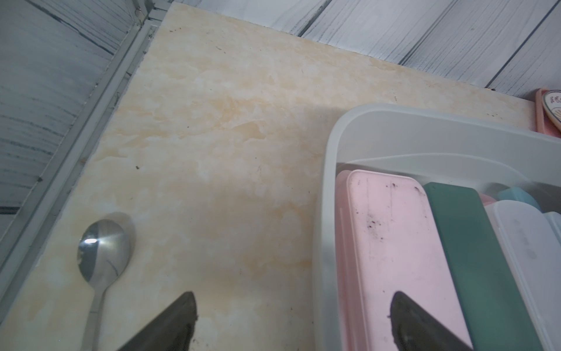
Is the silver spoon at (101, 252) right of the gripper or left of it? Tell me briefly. From what I can see, left.
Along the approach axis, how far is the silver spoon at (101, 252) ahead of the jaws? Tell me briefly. Something like 51 mm.
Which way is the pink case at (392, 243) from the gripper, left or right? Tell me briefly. From what I can see, right.
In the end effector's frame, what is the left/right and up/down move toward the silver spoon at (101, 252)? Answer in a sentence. It's 143 mm to the left and 25 mm down in the gripper's frame.
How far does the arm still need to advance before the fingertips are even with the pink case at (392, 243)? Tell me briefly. 57 mm or so.
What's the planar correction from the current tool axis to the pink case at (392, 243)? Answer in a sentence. In the gripper's own frame, pointing the fingers straight at the pink case at (392, 243) calls for a shift of 85 mm to the right and 23 mm down.
